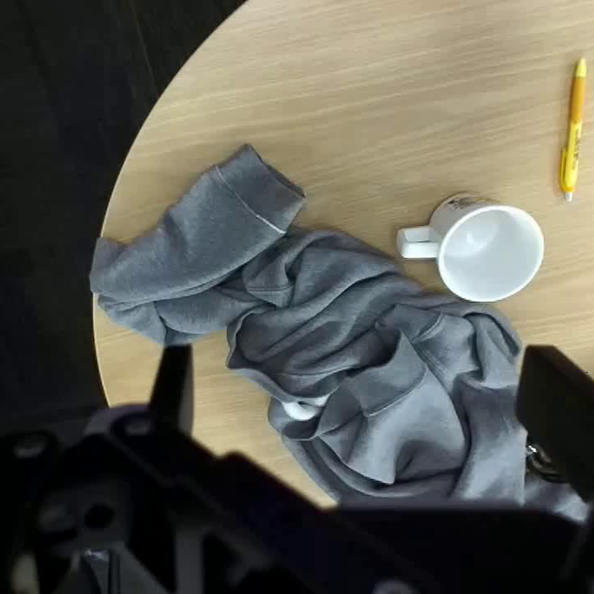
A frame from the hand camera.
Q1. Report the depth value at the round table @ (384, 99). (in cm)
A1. It's 59.3 cm away.

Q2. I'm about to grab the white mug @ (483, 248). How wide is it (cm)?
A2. It measures about 11.3 cm.

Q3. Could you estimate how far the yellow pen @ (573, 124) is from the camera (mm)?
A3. About 590 mm from the camera.

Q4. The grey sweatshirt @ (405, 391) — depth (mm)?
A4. Maybe 619 mm.

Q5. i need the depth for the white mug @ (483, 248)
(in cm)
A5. The white mug @ (483, 248) sits about 61.5 cm away.

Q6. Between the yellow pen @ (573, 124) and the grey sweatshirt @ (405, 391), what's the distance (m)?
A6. Looks like 0.309 m.

